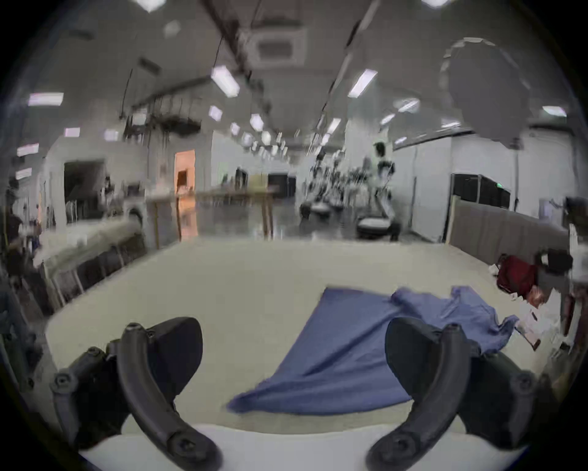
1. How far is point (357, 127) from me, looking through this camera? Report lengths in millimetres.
Estimated at 5047 millimetres.
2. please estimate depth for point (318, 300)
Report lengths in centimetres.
Depth: 52.9 centimetres.
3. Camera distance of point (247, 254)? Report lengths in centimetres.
88.8 centimetres from the camera.
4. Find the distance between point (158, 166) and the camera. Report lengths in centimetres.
Approximately 542.1 centimetres.
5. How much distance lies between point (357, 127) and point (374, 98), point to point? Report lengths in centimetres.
Just about 146.4 centimetres.
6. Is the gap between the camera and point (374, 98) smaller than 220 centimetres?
Nope
